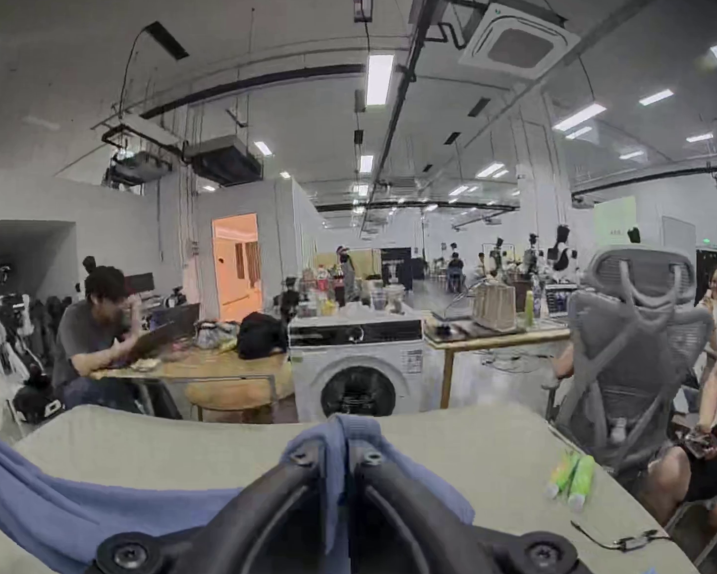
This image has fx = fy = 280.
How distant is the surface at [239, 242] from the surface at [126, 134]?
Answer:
3470mm
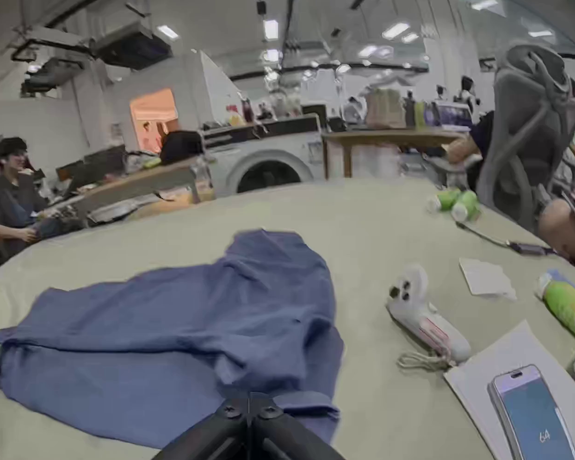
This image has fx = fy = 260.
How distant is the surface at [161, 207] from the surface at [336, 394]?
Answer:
1675mm
